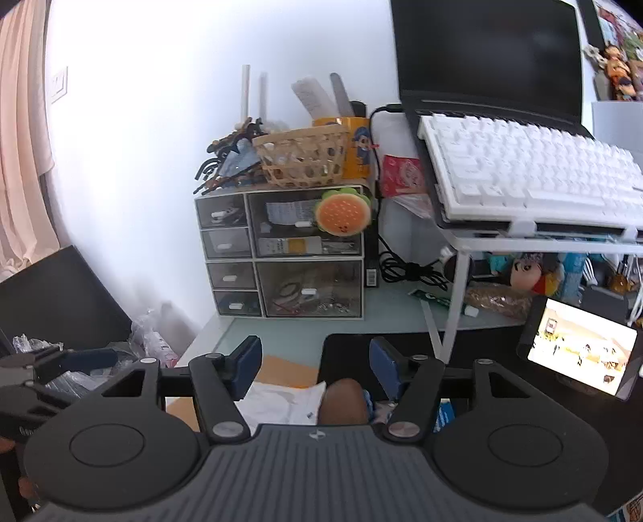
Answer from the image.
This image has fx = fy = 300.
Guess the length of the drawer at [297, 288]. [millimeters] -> 135 millimetres
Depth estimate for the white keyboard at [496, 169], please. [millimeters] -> 226 millimetres
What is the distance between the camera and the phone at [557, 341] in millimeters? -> 238 millimetres
